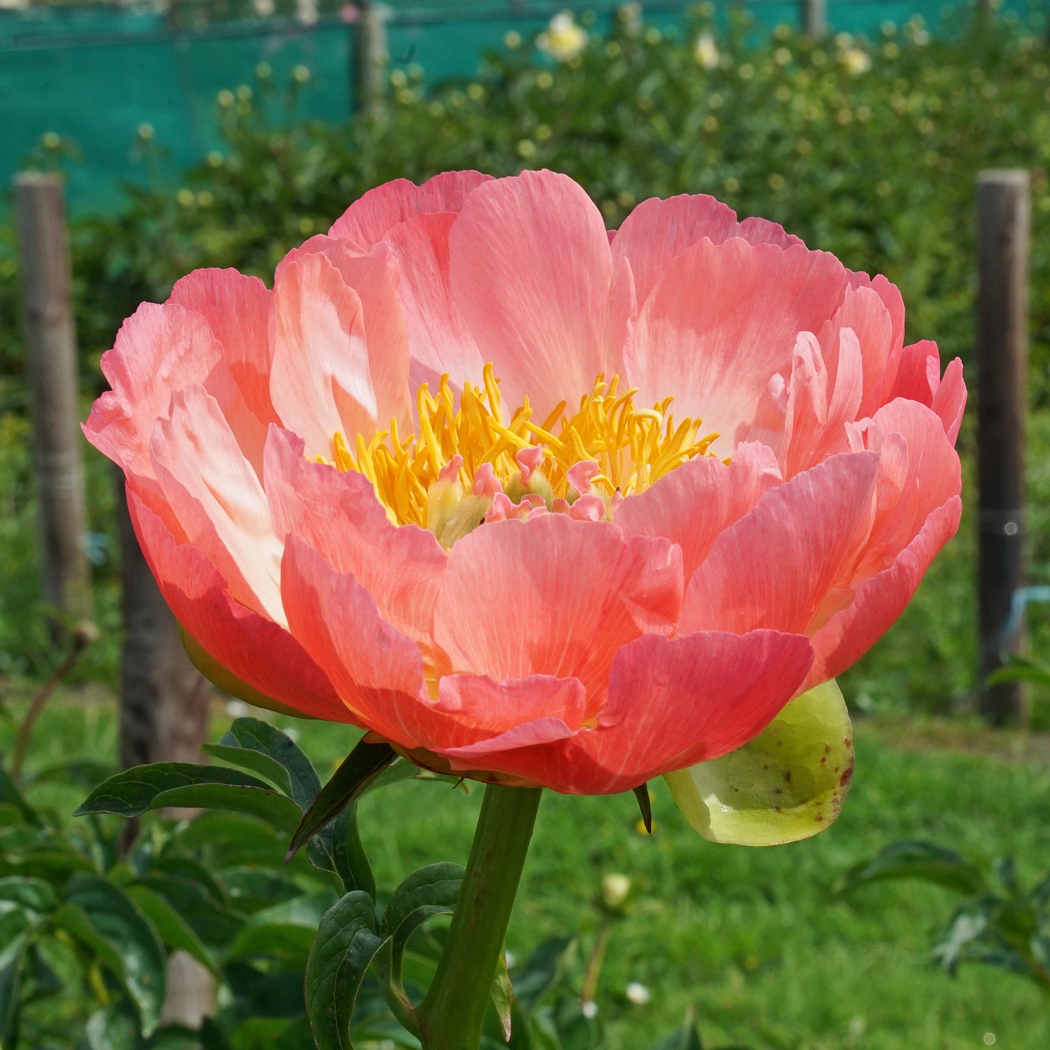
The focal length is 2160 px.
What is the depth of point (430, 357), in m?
0.456
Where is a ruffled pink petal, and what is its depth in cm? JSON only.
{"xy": [670, 710], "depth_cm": 35.2}
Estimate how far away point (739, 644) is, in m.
0.347
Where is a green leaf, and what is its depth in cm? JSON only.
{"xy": [191, 794], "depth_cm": 41.9}
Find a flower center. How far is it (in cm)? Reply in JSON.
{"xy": [518, 456], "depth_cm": 42.2}
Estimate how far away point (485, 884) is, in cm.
38.3
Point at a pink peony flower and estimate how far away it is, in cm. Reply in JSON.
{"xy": [532, 473], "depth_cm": 42.4}
